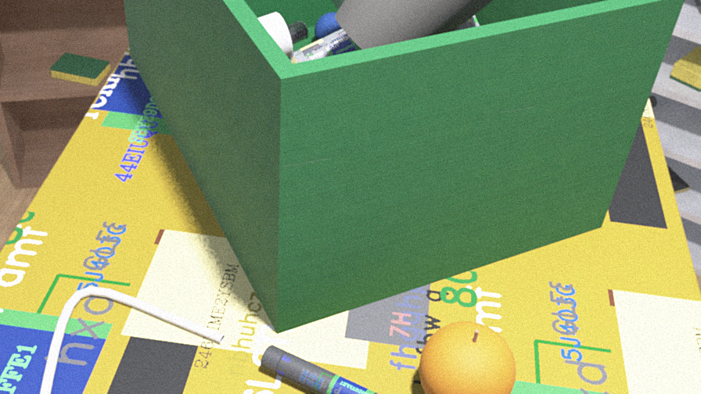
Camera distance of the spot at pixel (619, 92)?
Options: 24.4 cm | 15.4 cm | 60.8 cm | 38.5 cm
60.8 cm
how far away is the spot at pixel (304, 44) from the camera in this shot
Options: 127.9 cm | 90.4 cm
90.4 cm
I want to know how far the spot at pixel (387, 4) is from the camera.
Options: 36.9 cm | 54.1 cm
54.1 cm
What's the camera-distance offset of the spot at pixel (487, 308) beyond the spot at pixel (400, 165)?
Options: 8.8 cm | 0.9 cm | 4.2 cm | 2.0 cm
8.8 cm
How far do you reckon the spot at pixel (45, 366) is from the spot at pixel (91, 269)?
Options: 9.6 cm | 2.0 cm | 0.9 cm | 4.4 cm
9.6 cm
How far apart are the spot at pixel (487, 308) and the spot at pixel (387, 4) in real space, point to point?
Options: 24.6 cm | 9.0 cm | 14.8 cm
24.6 cm
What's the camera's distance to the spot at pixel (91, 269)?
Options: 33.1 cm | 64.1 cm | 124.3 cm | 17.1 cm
64.1 cm
